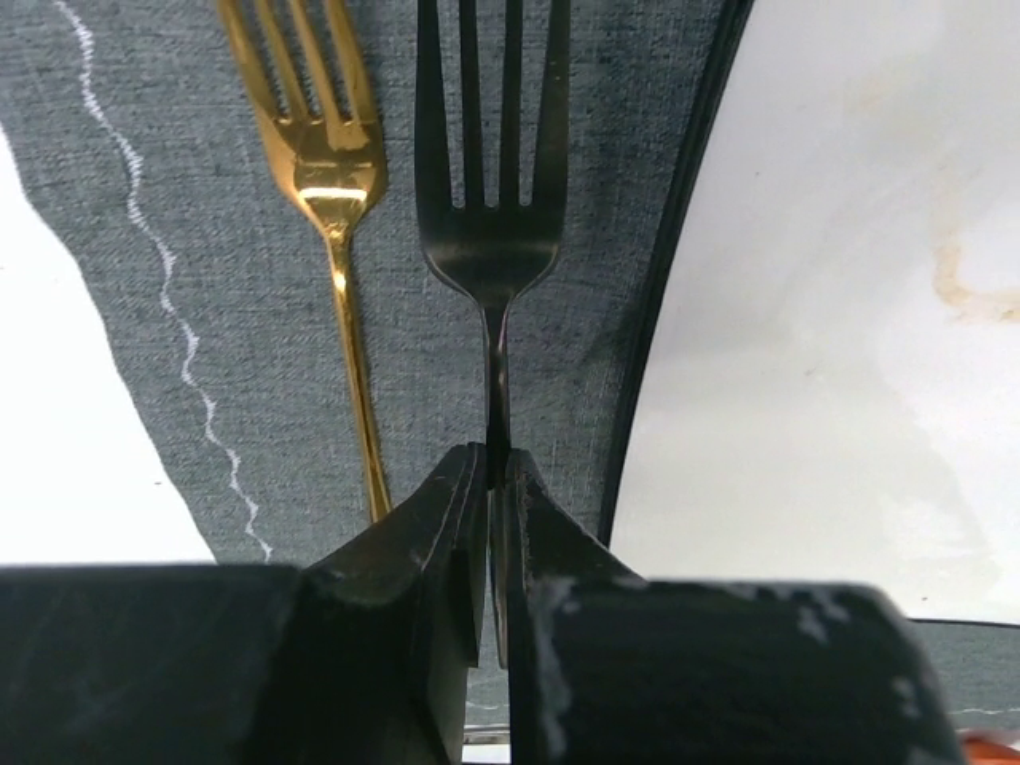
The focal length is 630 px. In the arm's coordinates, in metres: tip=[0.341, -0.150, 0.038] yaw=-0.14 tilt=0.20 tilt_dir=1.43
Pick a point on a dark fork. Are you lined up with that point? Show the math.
Dark fork: pixel (486, 214)
Where the gripper would land: (500, 394)
Error right in the picture ≈ 0.000 m
Error up in the picture ≈ 0.061 m
Picture right, in the arm's axes = (cos(yaw), sin(yaw)) = (cos(-0.14), sin(-0.14)) = (0.990, -0.140)
Picture up, in the arm's axes = (-sin(yaw), cos(yaw)) = (0.140, 0.990)
Move = error right * picture right + error up * picture up = 0.000 * (0.990, -0.140) + 0.061 * (0.140, 0.990) = (0.009, 0.060) m
New position = tip + move = (0.341, -0.150) + (0.009, 0.060) = (0.350, -0.090) m
Distance to move = sqrt(0.009^2 + 0.060^2) = 0.061 m
Lined up (within 0.02 m)? 0.061 >= 0.02, so no
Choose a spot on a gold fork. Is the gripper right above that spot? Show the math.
Gold fork: pixel (335, 176)
Where the gripper would land: (500, 394)
Error right in the picture ≈ -0.033 m
Error up in the picture ≈ 0.060 m
Picture right, in the arm's axes = (cos(yaw), sin(yaw)) = (cos(-0.14), sin(-0.14)) = (0.990, -0.140)
Picture up, in the arm's axes = (-sin(yaw), cos(yaw)) = (0.140, 0.990)
Move = error right * picture right + error up * picture up = -0.033 * (0.990, -0.140) + 0.060 * (0.140, 0.990) = (-0.024, 0.064) m
New position = tip + move = (0.341, -0.150) + (-0.024, 0.064) = (0.317, -0.086) m
Distance to move = sqrt((-0.024)^2 + 0.064^2) = 0.068 m
Lined up (within 0.02 m)? 0.068 >= 0.02, so no
